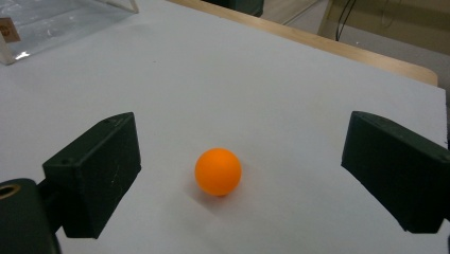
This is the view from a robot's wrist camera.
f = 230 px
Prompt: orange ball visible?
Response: yes

